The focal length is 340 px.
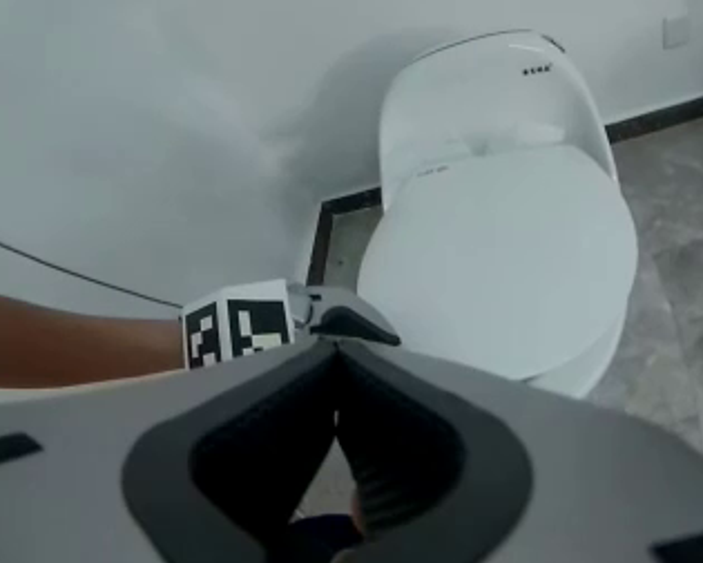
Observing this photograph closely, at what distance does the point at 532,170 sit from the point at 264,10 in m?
0.692

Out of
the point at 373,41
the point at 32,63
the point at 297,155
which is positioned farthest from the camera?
the point at 297,155

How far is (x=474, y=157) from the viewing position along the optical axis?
0.580 metres

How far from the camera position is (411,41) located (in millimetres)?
660

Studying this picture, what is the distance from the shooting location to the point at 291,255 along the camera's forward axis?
1.101 metres

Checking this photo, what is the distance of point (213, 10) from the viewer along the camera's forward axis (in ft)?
1.964

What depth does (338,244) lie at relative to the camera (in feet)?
4.225

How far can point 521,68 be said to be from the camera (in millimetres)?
444

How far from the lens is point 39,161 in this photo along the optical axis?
44.2cm

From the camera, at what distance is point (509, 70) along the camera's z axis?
45.4cm

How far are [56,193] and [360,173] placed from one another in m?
0.875

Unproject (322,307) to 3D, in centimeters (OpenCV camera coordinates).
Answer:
(-2.7, 2.4, 32.1)

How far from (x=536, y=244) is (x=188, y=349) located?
18.35 inches

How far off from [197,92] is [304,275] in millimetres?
675

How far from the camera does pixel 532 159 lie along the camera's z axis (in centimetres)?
51.3

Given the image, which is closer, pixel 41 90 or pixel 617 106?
pixel 41 90

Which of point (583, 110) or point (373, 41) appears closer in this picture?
point (583, 110)

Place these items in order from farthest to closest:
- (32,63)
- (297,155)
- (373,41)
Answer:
(297,155)
(373,41)
(32,63)

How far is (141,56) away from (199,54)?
0.534 feet

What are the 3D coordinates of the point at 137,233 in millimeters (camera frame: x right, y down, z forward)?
(-447, -79, 632)

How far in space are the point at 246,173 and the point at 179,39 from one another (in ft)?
1.417

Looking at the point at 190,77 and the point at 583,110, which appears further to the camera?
the point at 190,77

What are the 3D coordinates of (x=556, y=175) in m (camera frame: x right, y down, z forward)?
(0.338, -0.155, 0.486)
